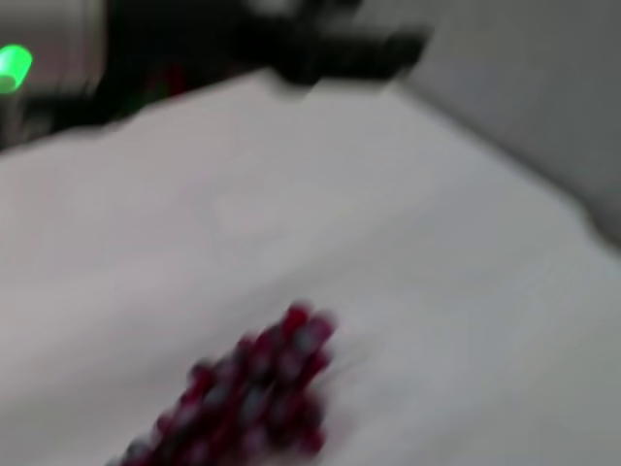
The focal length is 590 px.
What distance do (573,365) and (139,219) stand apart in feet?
1.340

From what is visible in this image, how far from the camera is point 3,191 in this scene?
602 millimetres

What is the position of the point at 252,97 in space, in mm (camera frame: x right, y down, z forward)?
(-83, -176, 755)

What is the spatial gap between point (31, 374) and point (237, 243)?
202mm

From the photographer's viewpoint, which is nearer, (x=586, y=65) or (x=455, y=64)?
(x=586, y=65)

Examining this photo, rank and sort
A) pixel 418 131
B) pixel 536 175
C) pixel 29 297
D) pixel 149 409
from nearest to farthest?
pixel 149 409
pixel 29 297
pixel 536 175
pixel 418 131

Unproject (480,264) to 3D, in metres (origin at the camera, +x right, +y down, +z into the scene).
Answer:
(0.151, 0.028, 0.543)

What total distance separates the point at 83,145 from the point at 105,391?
0.339 metres

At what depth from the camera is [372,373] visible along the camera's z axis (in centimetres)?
45.0

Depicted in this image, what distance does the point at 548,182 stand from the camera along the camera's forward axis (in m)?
0.594

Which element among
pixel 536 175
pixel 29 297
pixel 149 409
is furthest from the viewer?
pixel 536 175

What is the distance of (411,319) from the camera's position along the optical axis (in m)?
0.491

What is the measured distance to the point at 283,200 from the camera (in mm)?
604

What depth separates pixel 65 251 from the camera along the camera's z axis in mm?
543

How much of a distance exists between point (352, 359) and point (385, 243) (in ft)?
0.460

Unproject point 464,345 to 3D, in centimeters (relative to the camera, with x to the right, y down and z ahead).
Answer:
(11.8, 8.9, 47.4)

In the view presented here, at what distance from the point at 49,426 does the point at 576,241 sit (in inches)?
18.76

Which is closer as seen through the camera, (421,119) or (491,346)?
(491,346)

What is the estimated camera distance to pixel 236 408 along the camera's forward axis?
0.363 meters

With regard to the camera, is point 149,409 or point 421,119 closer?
point 149,409

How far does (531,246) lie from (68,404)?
1.378ft

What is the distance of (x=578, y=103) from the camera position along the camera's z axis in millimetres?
536

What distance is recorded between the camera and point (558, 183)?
58.3cm
